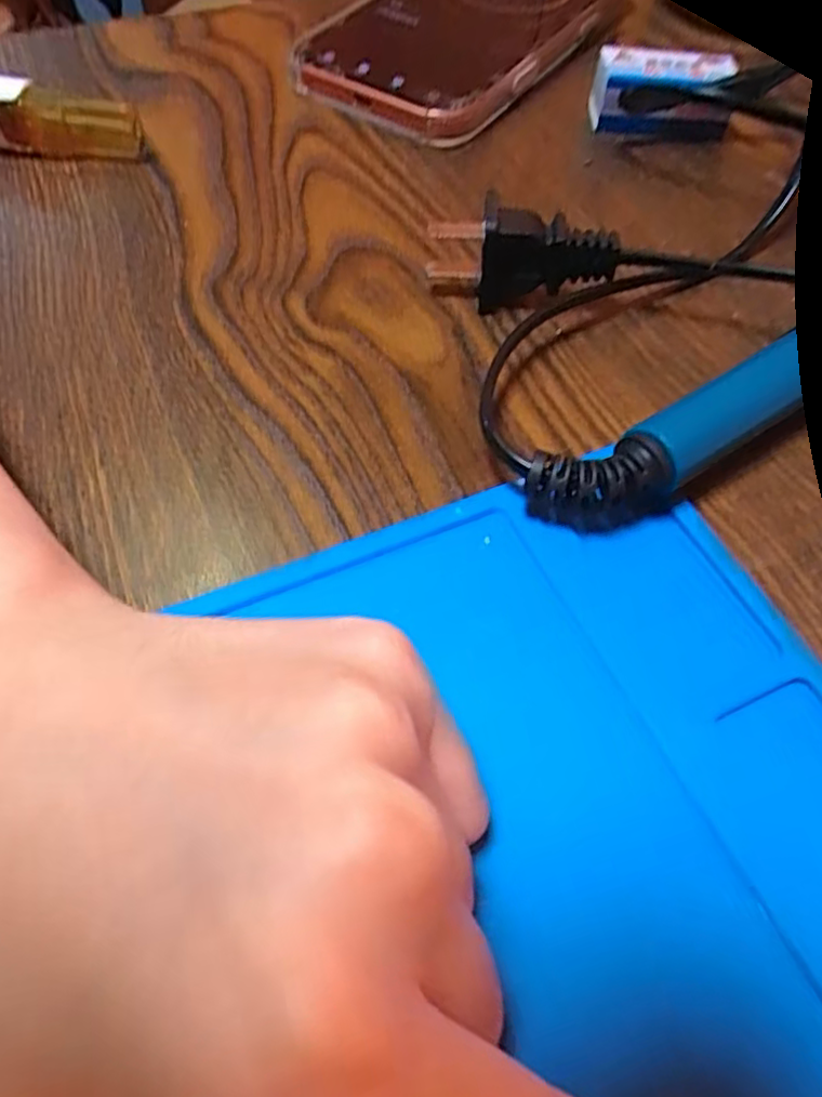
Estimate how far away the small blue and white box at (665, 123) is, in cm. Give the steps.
Endpoints: (587, 103), (728, 114)
Physical span ≈ 5.2 cm
Apparent span = √((728 − 587)² + (114 − 103)²) = 141 px
Focal length ≈ 730 px
Distance from the camera = focal length × physical span ÷ apparent span = 730 × 5.2 ÷ 141 = 26.9 cm
